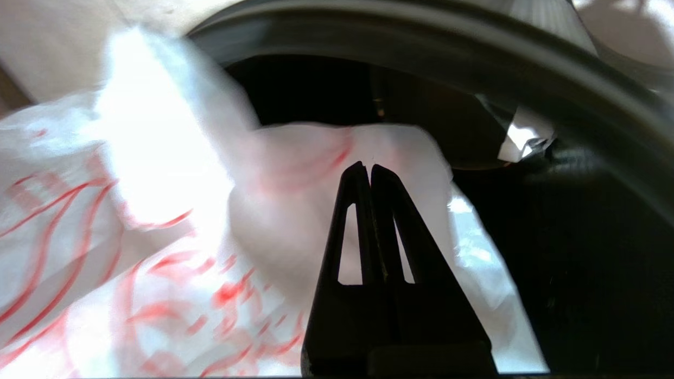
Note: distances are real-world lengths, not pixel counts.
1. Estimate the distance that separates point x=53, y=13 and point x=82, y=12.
roughly 5.6 centimetres
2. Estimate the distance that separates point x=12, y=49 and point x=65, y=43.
roughly 12.7 centimetres
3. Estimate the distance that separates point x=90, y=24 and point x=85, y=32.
roughly 1.9 centimetres
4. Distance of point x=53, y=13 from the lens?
Close to 47.6 centimetres.
